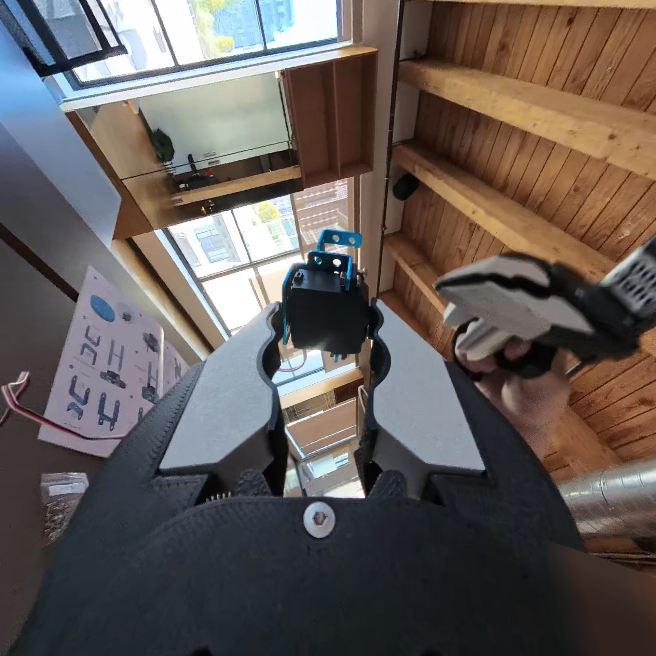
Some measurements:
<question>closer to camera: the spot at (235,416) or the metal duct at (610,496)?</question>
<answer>the spot at (235,416)</answer>
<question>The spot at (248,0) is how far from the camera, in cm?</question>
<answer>226.4 centimeters</answer>
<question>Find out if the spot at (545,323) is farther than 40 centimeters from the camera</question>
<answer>no</answer>
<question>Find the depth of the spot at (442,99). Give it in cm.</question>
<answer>269.0 centimeters</answer>
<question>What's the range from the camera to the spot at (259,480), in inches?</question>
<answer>2.4 inches</answer>
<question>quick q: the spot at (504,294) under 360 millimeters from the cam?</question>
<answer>yes</answer>
